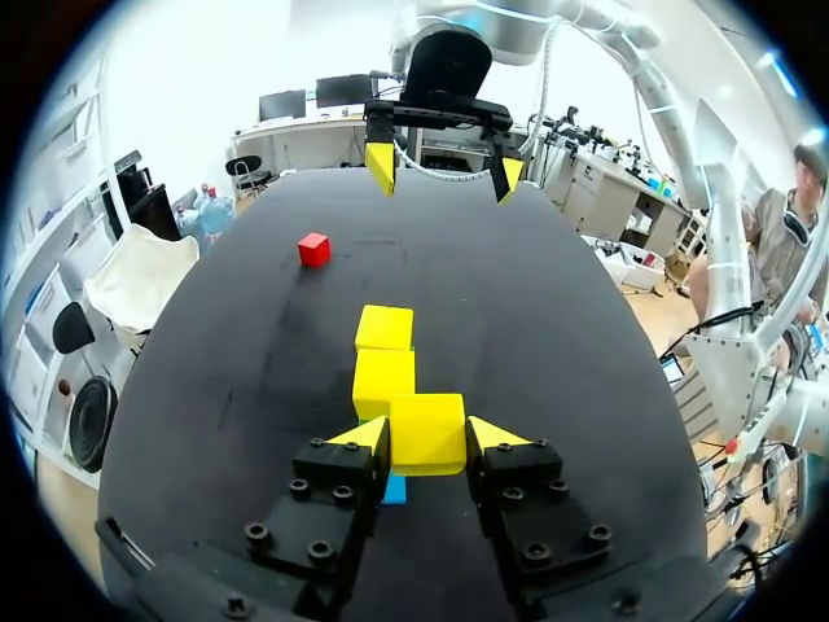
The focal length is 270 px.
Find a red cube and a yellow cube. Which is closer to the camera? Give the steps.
Red cube: at (315, 246), depth ~ 30.7 cm
Yellow cube: at (384, 375), depth ~ 13.5 cm
Depths: 13.5 < 30.7
Answer: yellow cube
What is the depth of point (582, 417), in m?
0.216
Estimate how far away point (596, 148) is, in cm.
152.8
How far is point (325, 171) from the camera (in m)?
0.596
